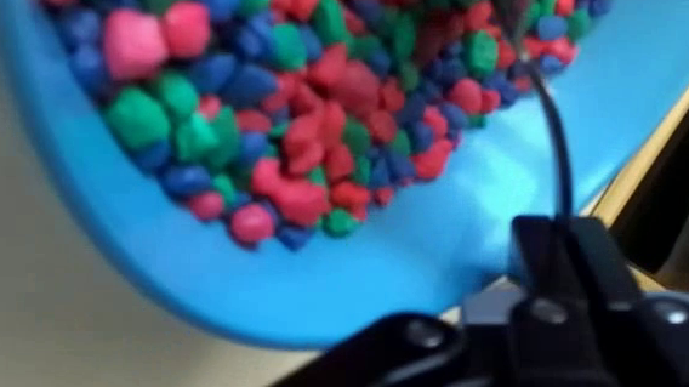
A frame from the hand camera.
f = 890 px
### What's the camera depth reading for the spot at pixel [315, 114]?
14.4 cm

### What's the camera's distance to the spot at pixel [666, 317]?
12.4 cm

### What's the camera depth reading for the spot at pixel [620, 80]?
19.1 cm

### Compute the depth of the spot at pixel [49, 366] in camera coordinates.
19.8 cm

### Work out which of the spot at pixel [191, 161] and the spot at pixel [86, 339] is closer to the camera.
The spot at pixel [191, 161]

